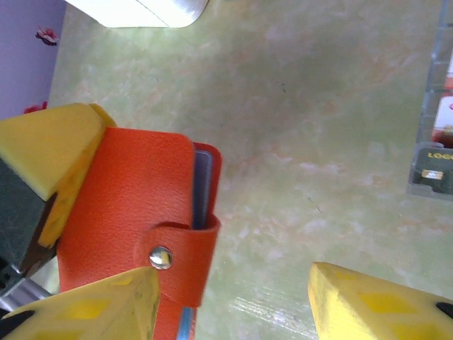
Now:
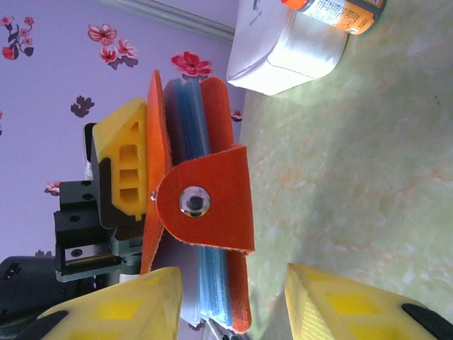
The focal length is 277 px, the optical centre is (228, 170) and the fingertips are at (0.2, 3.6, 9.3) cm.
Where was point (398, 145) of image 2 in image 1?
[247, 119]
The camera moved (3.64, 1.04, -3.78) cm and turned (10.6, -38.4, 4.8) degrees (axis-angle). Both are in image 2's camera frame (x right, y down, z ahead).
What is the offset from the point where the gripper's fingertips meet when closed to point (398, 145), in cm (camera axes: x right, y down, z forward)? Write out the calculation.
In image 1: (247, 119)
Lens distortion: small
With the camera's turn undone = (247, 119) rotated by (-10.6, 38.4, -4.8) degrees = (473, 153)
Parallax in x = 473 - 398 = 75 px
Pixels from centre = 473 - 228 = 245 px
Depth = (focal length * move right - pixels from centre * move ahead) / parallax = (277 * 3.64 - 245 * (-3.78)) / 75 = (1008.28 - (-926.1)) / 75 = 1934.38 / 75 = 25.8 cm
Right of the camera ≈ 16.0 cm
Down from the camera ≈ -2.4 cm
From the fingertips = (right, down, depth) - fingertips = (16.0, -2.4, 25.8) - (0.2, 3.6, 9.3) = (15.8, -6.0, 16.5) cm
Between the fingers? no
